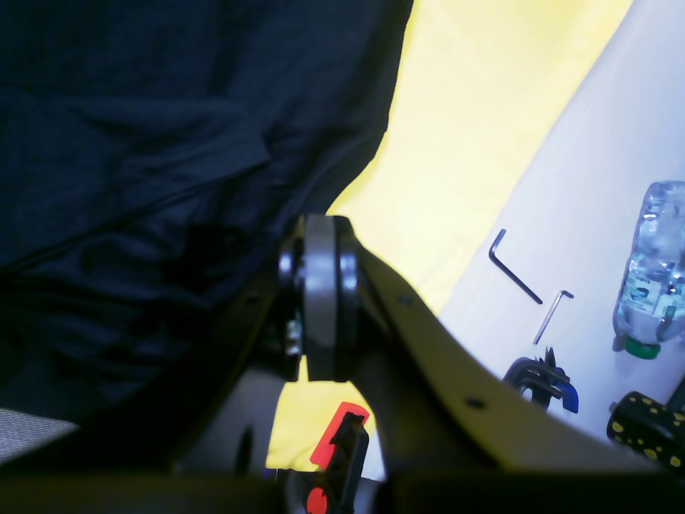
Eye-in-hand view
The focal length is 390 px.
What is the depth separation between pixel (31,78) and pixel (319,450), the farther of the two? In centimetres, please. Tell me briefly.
Pixel (319,450) is farther by 15.2 cm.

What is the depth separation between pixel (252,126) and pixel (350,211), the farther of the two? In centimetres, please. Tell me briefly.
Pixel (350,211) is farther by 5.6 cm.

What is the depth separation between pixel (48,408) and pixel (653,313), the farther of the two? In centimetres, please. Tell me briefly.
Pixel (653,313) is farther by 25.5 cm.

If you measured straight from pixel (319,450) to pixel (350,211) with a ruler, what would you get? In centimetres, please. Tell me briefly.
19.4 cm

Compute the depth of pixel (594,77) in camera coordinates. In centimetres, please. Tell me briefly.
Maybe 35.6 cm.

